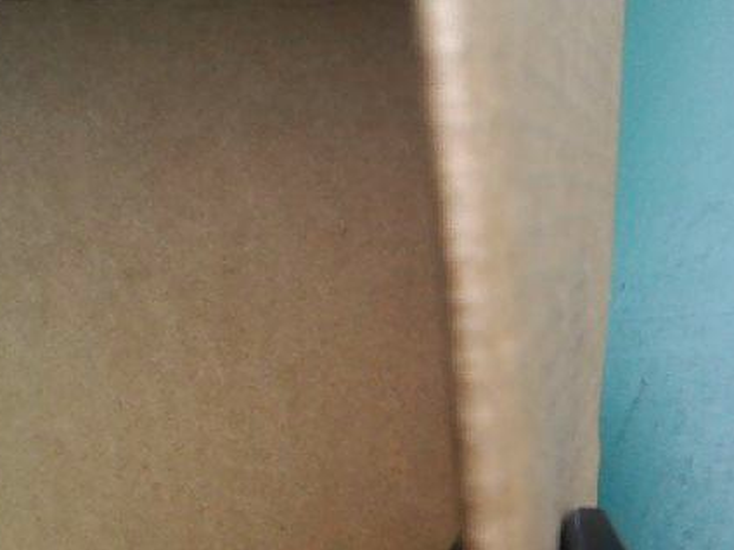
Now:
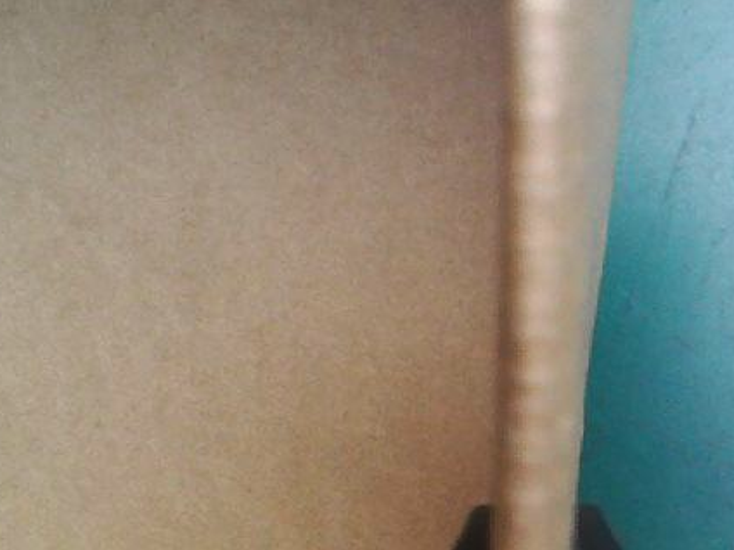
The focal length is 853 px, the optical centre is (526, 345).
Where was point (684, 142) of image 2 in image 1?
[636, 399]
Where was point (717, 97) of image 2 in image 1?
[664, 368]
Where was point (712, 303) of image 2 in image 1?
[650, 534]
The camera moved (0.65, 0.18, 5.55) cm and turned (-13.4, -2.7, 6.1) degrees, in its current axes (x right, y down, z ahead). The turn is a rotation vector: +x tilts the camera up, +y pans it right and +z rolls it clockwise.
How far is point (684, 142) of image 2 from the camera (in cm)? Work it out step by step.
In image 1: (636, 399)
Lens distortion: small
With the camera's turn undone = (636, 399) rotated by (13.4, 2.7, -6.1) degrees = (674, 183)
Disparity in y = 183 - 142 = 41 px
Pixels from centre = 183 - 345 = -162 px
Depth = (focal length × move down - pixels from centre × move ahead) / disparity = (853 × 0.18 - (-162) × 5.55) / 41 = (153.54 - (-899.1)) / 41 = 1052.64 / 41 = 25.7 cm
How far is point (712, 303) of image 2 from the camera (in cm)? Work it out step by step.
In image 1: (650, 534)
Lens distortion: small
With the camera's turn undone = (650, 534) rotated by (13.4, 2.7, -6.1) degrees = (697, 316)
Disparity in x = 697 - 712 = -15 px
Pixels from centre = 697 - 526 = 171 px
Depth = (focal length × move right - pixels from centre × move ahead) / disparity = (853 × 0.65 - 171 × 5.55) / (-15) = (554.45 - 949.05) / (-15) = -394.6 / (-15) = 26.3 cm
